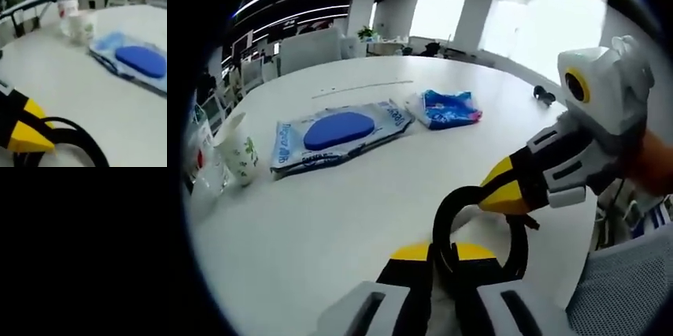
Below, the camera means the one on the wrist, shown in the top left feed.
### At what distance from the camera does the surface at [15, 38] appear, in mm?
Approx. 1539 mm

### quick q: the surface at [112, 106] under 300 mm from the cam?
Yes

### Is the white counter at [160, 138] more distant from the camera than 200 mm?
No

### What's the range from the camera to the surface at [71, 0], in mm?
Approx. 341 mm

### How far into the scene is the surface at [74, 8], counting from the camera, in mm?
Approx. 354 mm

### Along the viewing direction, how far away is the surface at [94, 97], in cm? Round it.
Approx. 20 cm

